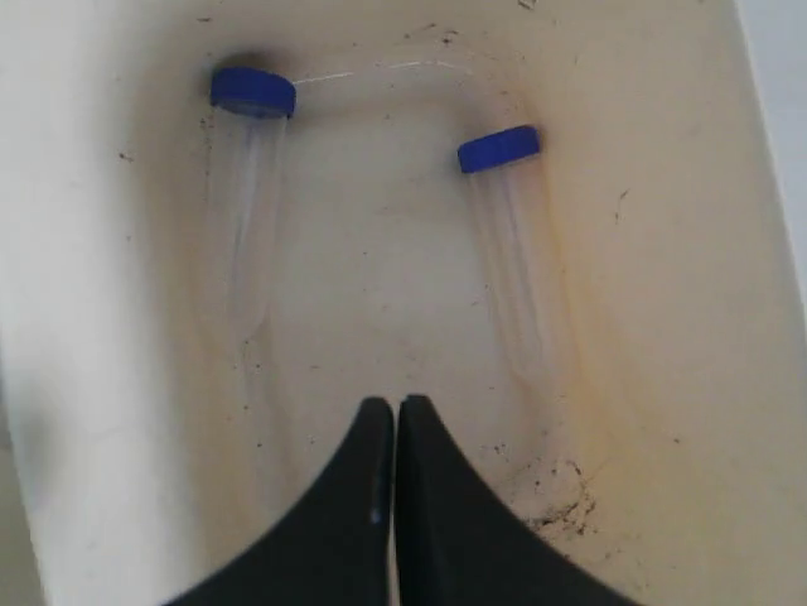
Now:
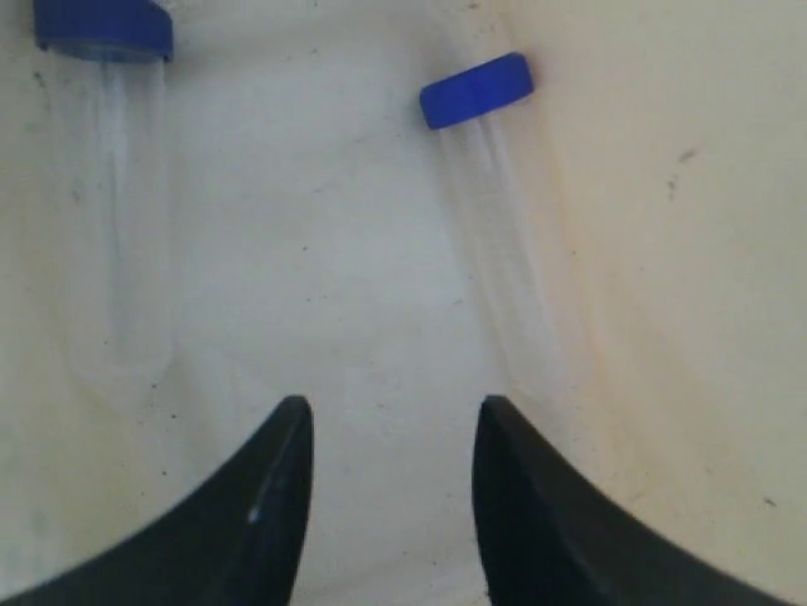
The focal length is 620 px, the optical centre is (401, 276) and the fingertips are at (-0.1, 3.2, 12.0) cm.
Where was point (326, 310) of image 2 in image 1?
[374, 301]
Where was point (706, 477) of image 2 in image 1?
[641, 432]
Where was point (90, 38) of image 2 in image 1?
[242, 100]
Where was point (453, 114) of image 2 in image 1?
[480, 164]
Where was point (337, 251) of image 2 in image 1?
[388, 258]
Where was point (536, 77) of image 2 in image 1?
[542, 143]
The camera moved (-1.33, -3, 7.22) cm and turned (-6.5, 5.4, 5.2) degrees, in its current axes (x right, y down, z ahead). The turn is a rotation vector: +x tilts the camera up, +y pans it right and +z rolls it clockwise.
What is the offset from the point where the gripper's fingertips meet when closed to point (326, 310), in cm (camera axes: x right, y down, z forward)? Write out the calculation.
Same point in image 1: (374, 301)
Lens distortion: small
Corrected for the turn = (374, 301) rotated by (6.5, -5.4, -5.2) degrees = (314, 236)
Shift in y = 236 - 310 = -74 px
Pixels from centre = 236 - 276 = -40 px
Depth = (focal length * move down - pixels from centre * move ahead) / shift = (620 * (-3) - (-40) * 7.22) / (-74) = (-1860 - (-288.8)) / (-74) = -1571.2 / (-74) = 21.2 cm
Right of the camera = (x - centre x) * depth / focal length = (326 - 401) * 21.2 / 620 = -2.6 cm
Down from the camera = (y - centre y) * depth / focal length = (310 - 276) * 21.2 / 620 = 1.2 cm
From the fingertips = (right, down, depth) - fingertips = (-2.6, 1.2, 21.2) - (-0.1, 3.2, 12.0) = (-2.5, -2.0, 9.2) cm
Between the fingers? no
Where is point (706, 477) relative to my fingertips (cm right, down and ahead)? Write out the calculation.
Same point in image 1: (641, 432)
Lens distortion: small
Corrected for the turn = (641, 432) rotated by (6.5, -5.4, -5.2) degrees = (581, 337)
Shift in y = 337 - 477 = -140 px
Pixels from centre = 337 - 276 = 61 px
Depth = (focal length * move down - pixels from centre * move ahead) / shift = (620 * (-3) - 61 * 7.22) / (-140) = (-1860 - 440.42) / (-140) = -2300.42 / (-140) = 16.4 cm
Right of the camera = (x - centre x) * depth / focal length = (706 - 401) * 16.4 / 620 = 8.1 cm
Down from the camera = (y - centre y) * depth / focal length = (477 - 276) * 16.4 / 620 = 5.3 cm
From the fingertips = (right, down, depth) - fingertips = (8.1, 5.3, 16.4) - (-0.1, 3.2, 12.0) = (8.2, 2.1, 4.4) cm
Between the fingers? no
